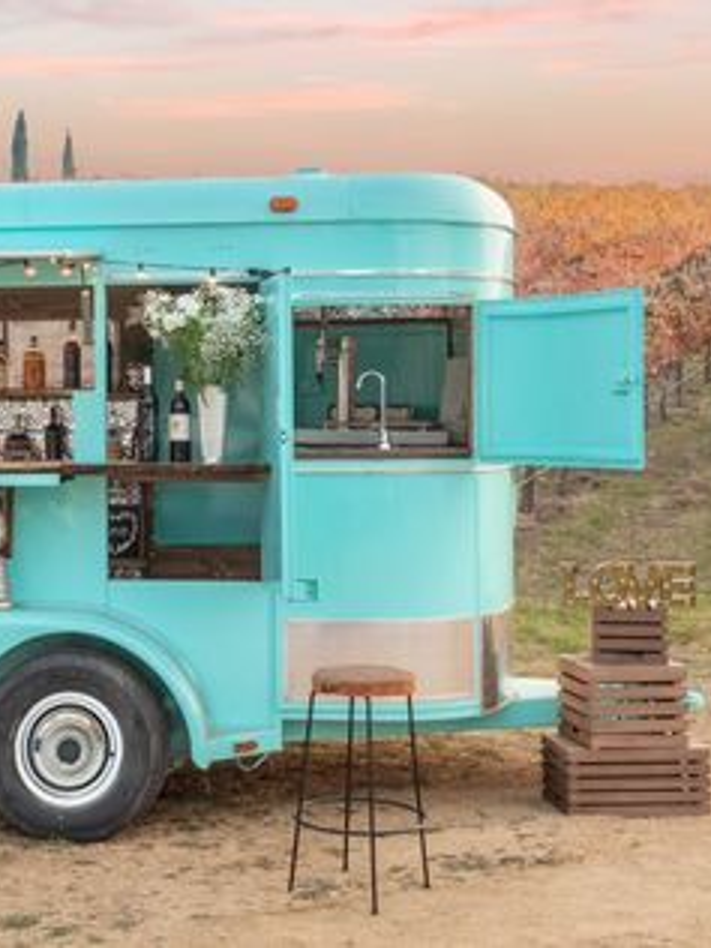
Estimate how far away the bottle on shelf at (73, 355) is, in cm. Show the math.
Edges: (72, 320), (72, 390)
Real size ≈ 37.9 cm
Size in pixels = 390 - 320 = 70 px
Focal length ≈ 1890 px
Distance = focal length × real size / size in pixels = 1890 × 37.9 / 70 = 1023.3 cm
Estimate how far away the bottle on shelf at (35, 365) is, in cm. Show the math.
Edges: (34, 336), (33, 393)
Real size ≈ 31.4 cm
Size in pixels = √((34 - 33)² + (393 - 336)²) = 57 px
Distance = focal length × real size / size in pixels = 1890 × 31.4 / 57 = 1041.2 cm
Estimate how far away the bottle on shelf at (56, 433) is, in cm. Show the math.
Edges: (55, 405), (56, 460)
Real size ≈ 29.1 cm
Size in pixels = √((56 - 55)² + (460 - 405)²) = 55 px
Distance = focal length × real size / size in pixels = 1890 × 29.1 / 55 = 1000.0 cm
